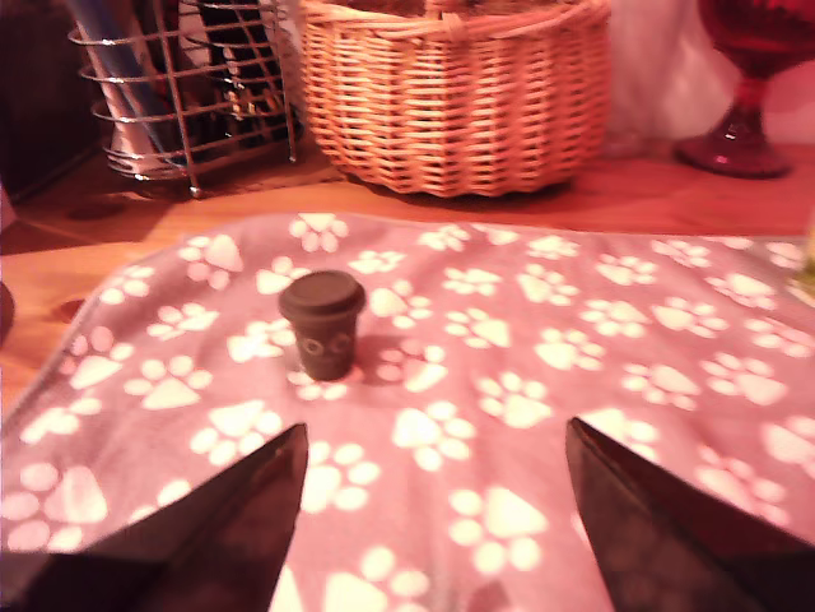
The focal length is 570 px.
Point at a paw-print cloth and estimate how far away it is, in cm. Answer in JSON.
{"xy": [535, 383], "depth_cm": 25.2}
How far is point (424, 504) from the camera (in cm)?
19.8
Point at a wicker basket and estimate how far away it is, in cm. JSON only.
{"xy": [453, 88], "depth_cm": 34.7}
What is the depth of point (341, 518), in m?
0.19
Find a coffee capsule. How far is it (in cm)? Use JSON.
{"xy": [322, 324], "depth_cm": 22.7}
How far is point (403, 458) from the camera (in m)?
0.21
